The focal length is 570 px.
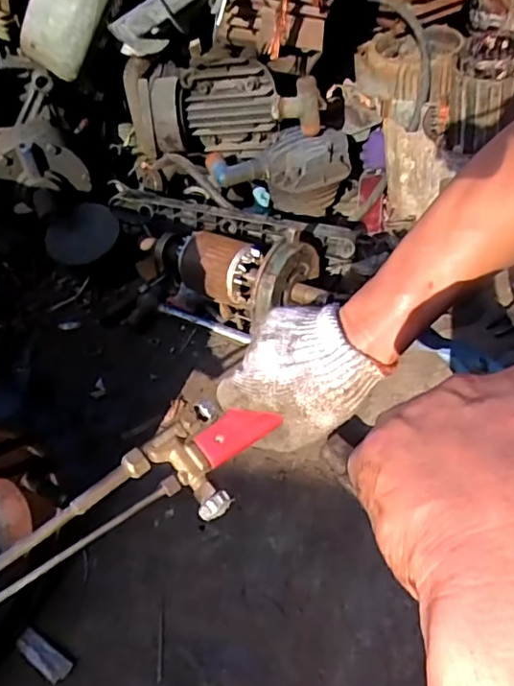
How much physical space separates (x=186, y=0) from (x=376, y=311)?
716mm

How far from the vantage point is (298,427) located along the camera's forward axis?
424mm

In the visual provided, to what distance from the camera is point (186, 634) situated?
0.647m

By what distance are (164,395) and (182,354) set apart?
77 mm

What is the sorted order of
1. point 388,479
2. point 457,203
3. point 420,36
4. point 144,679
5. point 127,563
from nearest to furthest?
1. point 388,479
2. point 457,203
3. point 144,679
4. point 127,563
5. point 420,36

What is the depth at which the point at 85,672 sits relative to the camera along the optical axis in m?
0.630

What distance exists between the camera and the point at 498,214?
38.1 cm

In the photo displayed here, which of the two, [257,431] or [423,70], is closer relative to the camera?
[257,431]

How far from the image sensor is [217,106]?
0.978 meters

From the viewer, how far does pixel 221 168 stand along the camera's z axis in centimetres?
92.8

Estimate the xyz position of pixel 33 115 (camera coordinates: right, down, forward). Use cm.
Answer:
(-39.5, -40.2, 101.0)

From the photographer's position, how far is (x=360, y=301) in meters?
0.422

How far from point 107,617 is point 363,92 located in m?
1.015

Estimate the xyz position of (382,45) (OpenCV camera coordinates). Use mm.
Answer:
(253, -600, 1133)

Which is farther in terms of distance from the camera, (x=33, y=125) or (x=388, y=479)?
(x=33, y=125)

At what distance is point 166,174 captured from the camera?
1.046 meters

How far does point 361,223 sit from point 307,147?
0.562 ft

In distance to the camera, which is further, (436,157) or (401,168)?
(401,168)

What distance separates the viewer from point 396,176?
3.190 feet

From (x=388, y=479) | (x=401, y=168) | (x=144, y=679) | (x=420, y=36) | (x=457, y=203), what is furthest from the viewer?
(x=420, y=36)

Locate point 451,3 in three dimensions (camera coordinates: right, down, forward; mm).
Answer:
(372, -649, 1069)

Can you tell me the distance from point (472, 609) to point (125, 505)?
0.308 m

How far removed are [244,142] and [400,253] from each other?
0.661 meters
